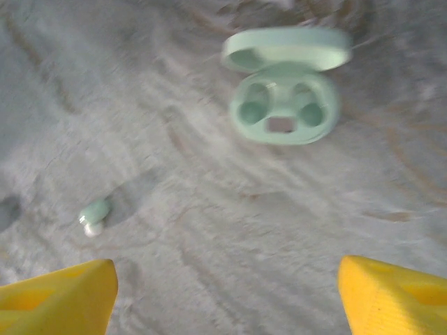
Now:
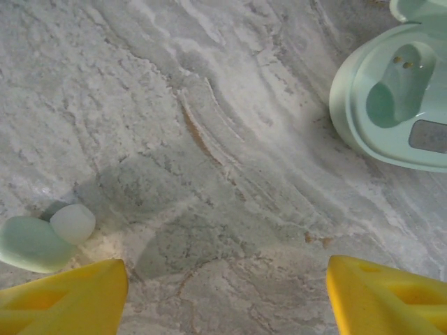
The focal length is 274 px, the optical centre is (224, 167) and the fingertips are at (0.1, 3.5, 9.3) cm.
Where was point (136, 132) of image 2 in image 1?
[150, 145]
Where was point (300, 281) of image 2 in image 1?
[242, 222]
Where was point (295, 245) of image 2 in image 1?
[236, 199]
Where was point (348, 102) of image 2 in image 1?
[230, 115]
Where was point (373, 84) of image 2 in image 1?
[239, 104]
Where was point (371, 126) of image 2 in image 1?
[242, 125]
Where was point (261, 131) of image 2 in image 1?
[208, 136]
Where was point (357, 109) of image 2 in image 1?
[233, 117]
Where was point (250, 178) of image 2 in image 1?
[205, 162]
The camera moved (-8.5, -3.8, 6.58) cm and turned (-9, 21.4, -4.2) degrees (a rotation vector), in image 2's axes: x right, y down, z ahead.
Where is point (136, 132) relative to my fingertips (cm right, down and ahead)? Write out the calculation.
Match in image 1: (150, 145)
Lens distortion: small
Without the rotation = (150, 145) rotated by (9, -21.4, 4.2) degrees = (21, 80)
Parallax in x = 21 - 136 = -115 px
Pixels from centre = 21 - 224 = -203 px
Depth = (focal length × move right - pixels from centre × move ahead) / parallax = (274 × (-8.5) - (-203) × 6.58) / (-115) = (-2329 - (-1335.74)) / (-115) = -993.26 / (-115) = 8.6 cm
Right of the camera = (x - centre x) × depth / focal length = (136 - 224) × 8.6 / 274 = -2.8 cm
Down from the camera = (y - centre y) × depth / focal length = (132 - 167) × 8.6 / 274 = -1.1 cm
From the fingertips = (right, down, depth) - fingertips = (-2.8, -1.1, 8.6) - (0.1, 3.5, 9.3) = (-2.9, -4.6, -0.7) cm
Would the fingertips close on that exact spot? no
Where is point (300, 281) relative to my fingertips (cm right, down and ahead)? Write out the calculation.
Match in image 1: (242, 222)
Lens distortion: small
Without the rotation = (242, 222) rotated by (9, -21.4, 4.2) degrees = (135, 177)
Parallax in x = 135 - 300 = -165 px
Pixels from centre = 135 - 224 = -89 px
Depth = (focal length × move right - pixels from centre × move ahead) / parallax = (274 × (-8.5) - (-89) × 6.58) / (-165) = (-2329 - (-585.62)) / (-165) = -1743.38 / (-165) = 10.6 cm
Right of the camera = (x - centre x) × depth / focal length = (300 - 224) × 10.6 / 274 = 2.9 cm
Down from the camera = (y - centre y) × depth / focal length = (281 - 167) × 10.6 / 274 = 4.4 cm
From the fingertips = (right, down, depth) - fingertips = (2.9, 4.4, 10.6) - (0.1, 3.5, 9.3) = (2.8, 0.9, 1.3) cm
Would the fingertips close on that exact spot? maybe
